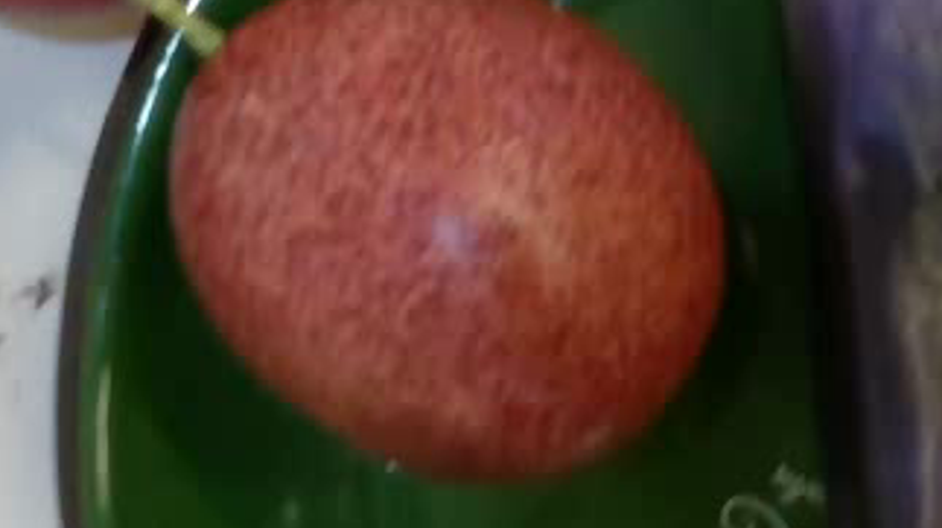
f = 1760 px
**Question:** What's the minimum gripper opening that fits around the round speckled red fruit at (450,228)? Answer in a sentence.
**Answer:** In reality, the round speckled red fruit at (450,228) is 7 cm wide.

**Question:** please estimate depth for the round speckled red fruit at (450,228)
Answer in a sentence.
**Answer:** The depth of the round speckled red fruit at (450,228) is 19 cm.

